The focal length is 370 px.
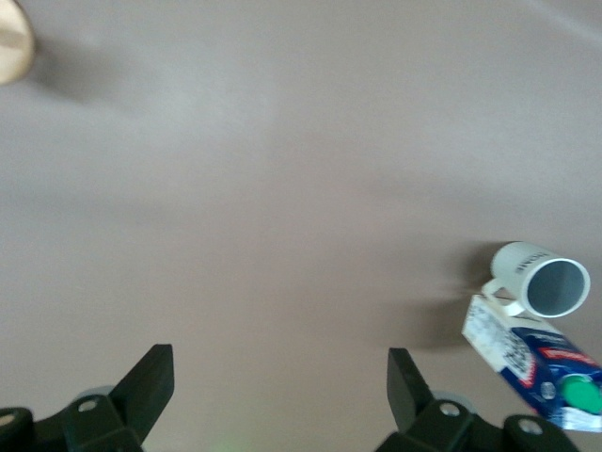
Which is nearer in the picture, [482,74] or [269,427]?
[482,74]

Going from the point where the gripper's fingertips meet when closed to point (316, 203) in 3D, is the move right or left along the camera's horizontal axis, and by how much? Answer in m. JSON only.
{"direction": "right", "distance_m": 0.029}

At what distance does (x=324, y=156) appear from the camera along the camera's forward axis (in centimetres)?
53.6

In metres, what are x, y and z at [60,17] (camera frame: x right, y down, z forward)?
(-0.338, -0.295, 0.503)

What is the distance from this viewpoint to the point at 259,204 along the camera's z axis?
556 millimetres

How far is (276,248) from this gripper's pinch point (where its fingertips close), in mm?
410

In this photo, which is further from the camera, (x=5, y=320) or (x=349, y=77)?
(x=5, y=320)

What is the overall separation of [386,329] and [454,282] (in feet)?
0.434

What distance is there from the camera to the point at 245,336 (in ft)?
1.999

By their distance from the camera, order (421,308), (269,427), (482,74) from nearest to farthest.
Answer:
(482,74) < (421,308) < (269,427)

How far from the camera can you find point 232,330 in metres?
0.608

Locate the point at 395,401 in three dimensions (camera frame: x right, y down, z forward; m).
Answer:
(0.035, 0.065, 0.138)

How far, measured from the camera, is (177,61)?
512 mm

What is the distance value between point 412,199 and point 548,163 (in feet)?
0.665

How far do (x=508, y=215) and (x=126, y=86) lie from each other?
595 mm

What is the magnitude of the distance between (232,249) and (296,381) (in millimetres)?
258

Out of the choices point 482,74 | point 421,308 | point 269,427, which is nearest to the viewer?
point 482,74

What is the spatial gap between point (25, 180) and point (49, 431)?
59.8cm

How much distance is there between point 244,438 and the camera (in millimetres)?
658

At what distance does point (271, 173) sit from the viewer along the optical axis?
54.5 cm

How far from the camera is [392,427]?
0.642 m

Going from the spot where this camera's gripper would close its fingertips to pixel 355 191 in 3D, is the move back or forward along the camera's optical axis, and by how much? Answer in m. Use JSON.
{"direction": "forward", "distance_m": 0.382}

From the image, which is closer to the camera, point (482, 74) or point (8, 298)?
point (482, 74)

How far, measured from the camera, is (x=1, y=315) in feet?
2.015

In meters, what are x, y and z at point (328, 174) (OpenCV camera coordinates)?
(0.037, -0.082, 0.542)

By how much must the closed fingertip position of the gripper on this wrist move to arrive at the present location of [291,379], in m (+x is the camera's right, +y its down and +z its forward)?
(-0.012, 0.196, 0.462)

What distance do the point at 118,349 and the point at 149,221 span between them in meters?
0.239
